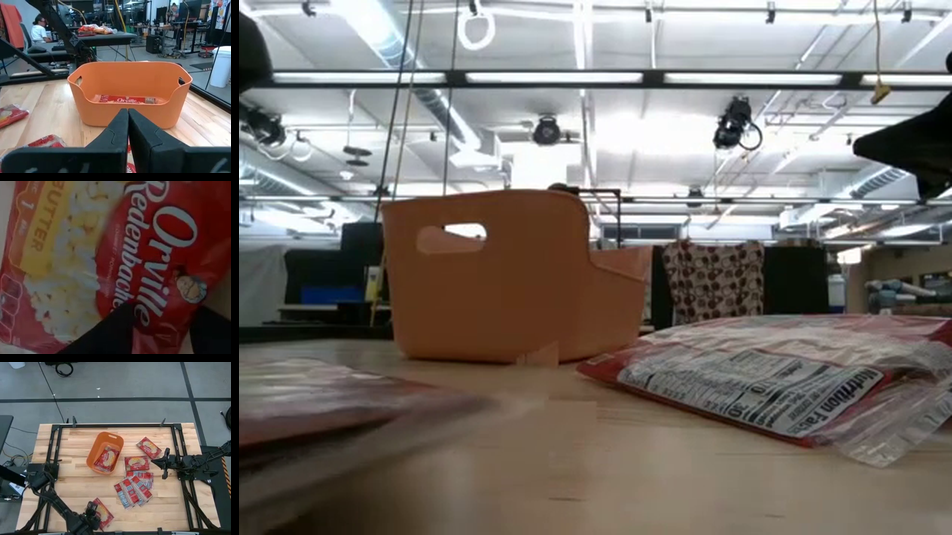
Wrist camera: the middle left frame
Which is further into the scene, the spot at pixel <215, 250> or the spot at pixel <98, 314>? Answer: the spot at pixel <98, 314>
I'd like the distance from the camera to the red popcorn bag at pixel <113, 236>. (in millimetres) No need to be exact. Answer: around 95 mm
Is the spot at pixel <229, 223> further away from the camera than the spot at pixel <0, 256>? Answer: no
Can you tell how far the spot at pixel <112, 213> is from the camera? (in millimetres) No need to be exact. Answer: around 94 mm
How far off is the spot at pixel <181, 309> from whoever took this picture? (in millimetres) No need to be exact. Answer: around 90 mm
